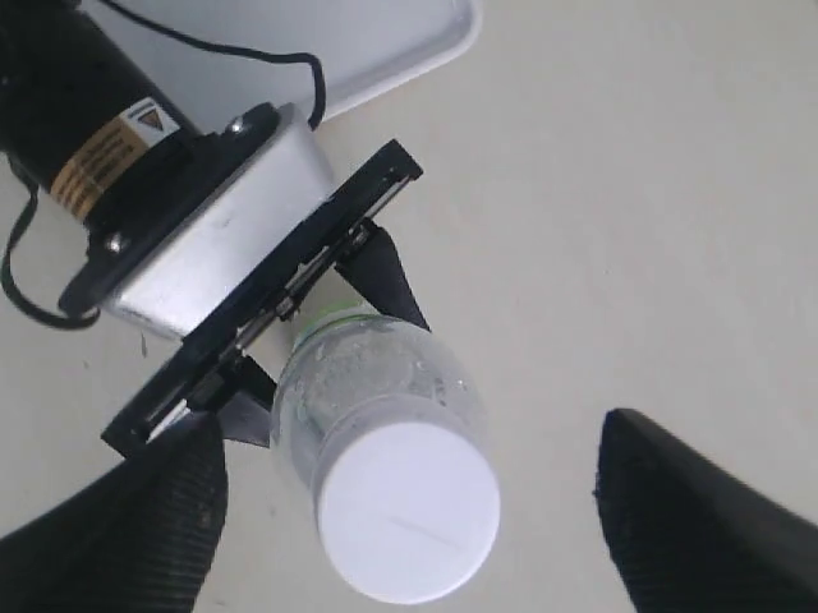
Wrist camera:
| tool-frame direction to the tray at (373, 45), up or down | up |
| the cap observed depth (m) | 0.133 |
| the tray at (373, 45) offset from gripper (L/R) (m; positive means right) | -0.018 |
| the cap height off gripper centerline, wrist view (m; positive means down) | 0.015 |
